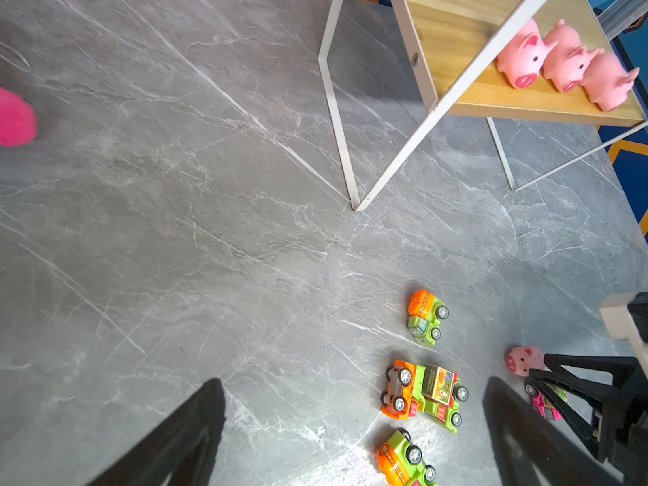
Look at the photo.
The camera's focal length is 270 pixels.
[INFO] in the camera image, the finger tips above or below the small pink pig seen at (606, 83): below
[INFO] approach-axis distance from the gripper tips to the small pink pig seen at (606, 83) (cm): 20.7
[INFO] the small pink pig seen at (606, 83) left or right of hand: right
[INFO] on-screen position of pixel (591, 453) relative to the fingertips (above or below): below
